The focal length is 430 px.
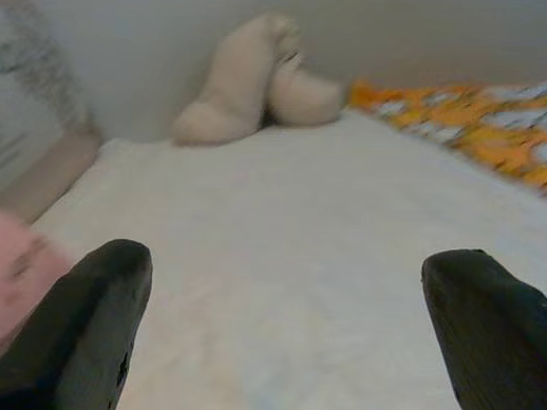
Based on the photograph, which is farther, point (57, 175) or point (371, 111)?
point (371, 111)

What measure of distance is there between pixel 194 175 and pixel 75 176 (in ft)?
1.047

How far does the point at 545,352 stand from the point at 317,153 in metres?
0.892

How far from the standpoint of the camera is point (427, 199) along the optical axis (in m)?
0.679

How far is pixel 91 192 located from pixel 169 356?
0.597m

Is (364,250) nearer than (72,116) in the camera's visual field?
Yes

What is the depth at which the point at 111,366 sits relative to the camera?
0.077 metres

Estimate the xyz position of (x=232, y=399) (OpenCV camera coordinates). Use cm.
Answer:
(-3.6, 17.0, 36.6)

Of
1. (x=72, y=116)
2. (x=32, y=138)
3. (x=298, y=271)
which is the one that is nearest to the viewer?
(x=298, y=271)

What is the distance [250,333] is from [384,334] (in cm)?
13.4

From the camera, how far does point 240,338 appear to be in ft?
1.430

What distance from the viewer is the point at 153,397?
14.68 inches

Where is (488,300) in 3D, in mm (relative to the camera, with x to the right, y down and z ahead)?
(38, 17, 77)

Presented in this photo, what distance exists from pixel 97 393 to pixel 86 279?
0.066 ft

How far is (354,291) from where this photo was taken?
488mm

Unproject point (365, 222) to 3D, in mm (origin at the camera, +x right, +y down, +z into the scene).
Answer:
(135, 26, 635)

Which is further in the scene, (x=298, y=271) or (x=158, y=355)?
(x=298, y=271)

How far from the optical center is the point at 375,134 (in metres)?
1.020

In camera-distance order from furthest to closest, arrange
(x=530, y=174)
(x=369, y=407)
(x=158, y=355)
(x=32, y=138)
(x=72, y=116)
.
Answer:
(x=72, y=116) → (x=32, y=138) → (x=530, y=174) → (x=158, y=355) → (x=369, y=407)

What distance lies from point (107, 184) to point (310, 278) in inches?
23.83

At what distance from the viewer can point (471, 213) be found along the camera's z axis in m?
0.616

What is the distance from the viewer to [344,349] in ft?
1.336

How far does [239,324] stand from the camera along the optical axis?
1.495 feet
